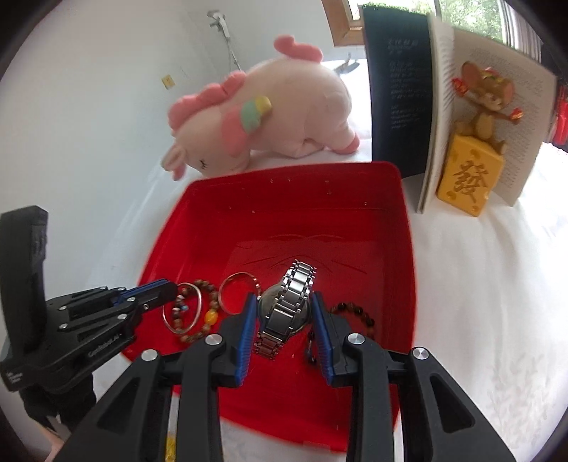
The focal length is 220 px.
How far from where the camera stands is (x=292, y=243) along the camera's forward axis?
243 millimetres

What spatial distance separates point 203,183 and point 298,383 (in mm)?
248

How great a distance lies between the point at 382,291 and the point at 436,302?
55mm

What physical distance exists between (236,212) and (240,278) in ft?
0.331

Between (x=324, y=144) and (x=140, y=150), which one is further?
(x=140, y=150)

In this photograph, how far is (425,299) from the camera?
0.164 meters

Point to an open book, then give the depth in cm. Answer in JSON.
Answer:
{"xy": [397, 92], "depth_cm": 15.0}

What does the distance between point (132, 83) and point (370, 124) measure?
4.206 feet

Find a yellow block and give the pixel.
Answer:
(468, 178)

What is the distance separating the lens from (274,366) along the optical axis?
0.175 m

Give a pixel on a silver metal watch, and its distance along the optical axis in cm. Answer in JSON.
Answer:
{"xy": [289, 284], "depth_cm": 12.3}

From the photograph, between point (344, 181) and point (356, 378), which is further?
point (344, 181)

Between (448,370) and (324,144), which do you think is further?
(324,144)

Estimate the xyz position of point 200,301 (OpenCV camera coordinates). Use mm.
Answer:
(-95, 68, 230)

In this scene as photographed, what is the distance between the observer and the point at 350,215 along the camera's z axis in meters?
0.238

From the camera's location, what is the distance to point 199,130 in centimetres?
25.6

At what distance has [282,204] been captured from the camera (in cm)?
26.3

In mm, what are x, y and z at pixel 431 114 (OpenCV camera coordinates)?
(163, -141, 169)

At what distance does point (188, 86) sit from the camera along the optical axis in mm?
1116

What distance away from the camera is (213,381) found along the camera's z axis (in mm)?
56
